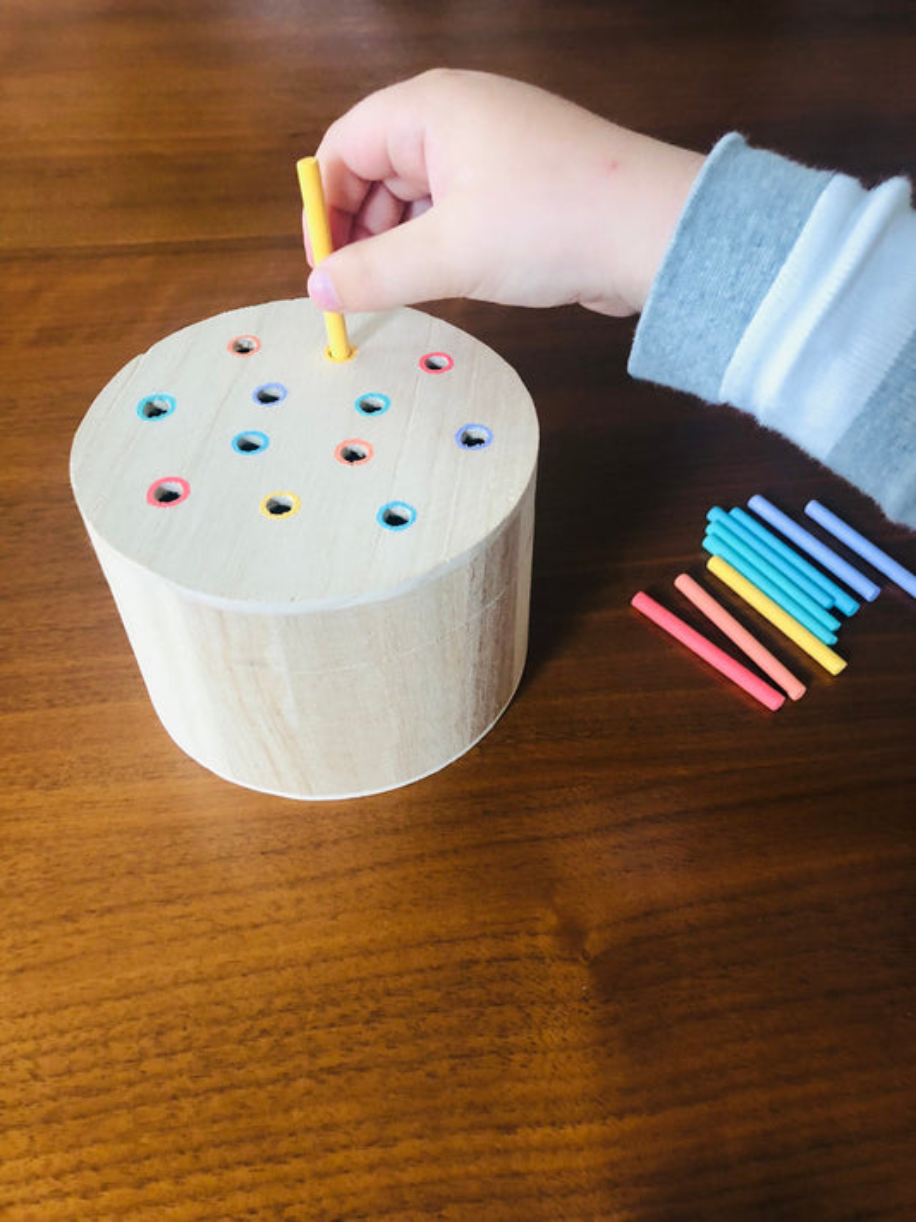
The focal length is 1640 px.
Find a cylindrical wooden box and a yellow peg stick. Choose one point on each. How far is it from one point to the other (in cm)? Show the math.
Cylindrical wooden box: pixel (318, 540), depth ~ 37.2 cm
Yellow peg stick: pixel (322, 248), depth ~ 40.0 cm
Offset in the image plane ~ 7.3 cm
Depth offset = 40.0 - 37.2 = 2.8 cm
Straight-line distance = sqrt(offset in the image plane**2 + depth offset**2) = sqrt(7.3**2 + 2.8**2) = 7.8 cm
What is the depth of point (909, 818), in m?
0.400
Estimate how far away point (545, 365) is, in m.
0.507
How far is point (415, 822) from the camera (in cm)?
40.5
